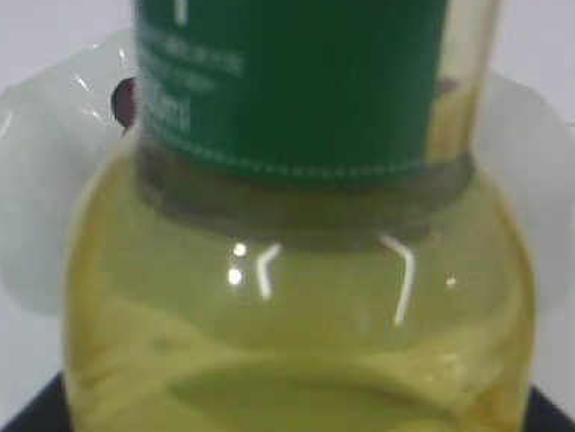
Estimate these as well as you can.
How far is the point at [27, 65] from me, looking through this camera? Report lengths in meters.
~0.43 meters.
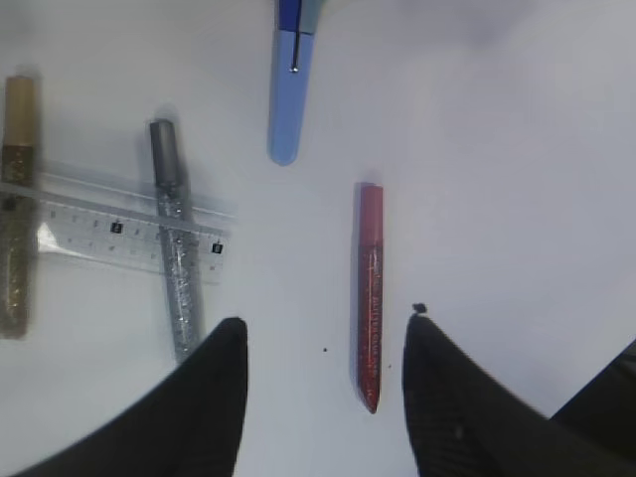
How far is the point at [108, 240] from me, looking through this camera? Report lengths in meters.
~0.26 meters.
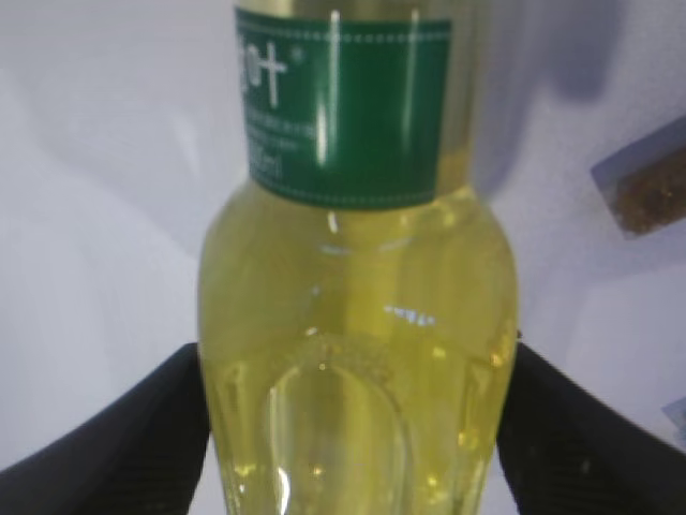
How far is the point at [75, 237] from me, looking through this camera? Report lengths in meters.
~0.15 meters.
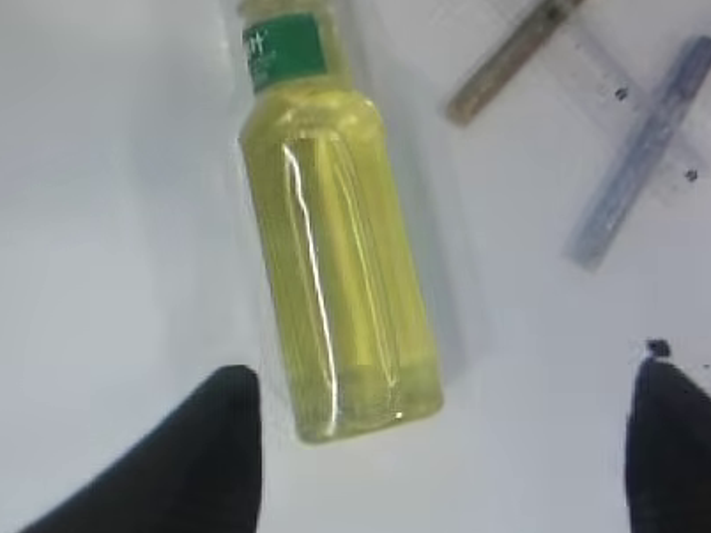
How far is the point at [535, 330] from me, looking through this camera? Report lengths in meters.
~0.40 meters.
